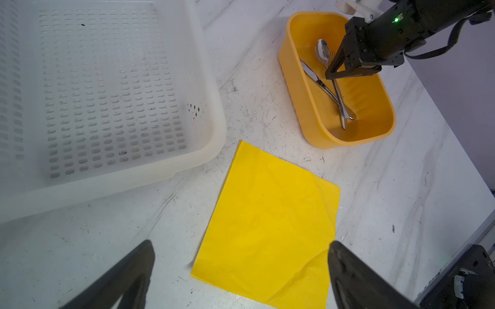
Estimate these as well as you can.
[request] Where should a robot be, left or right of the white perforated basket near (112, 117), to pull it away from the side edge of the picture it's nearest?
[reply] right
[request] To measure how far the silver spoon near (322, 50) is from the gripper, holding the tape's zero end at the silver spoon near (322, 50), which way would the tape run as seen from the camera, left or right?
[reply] left
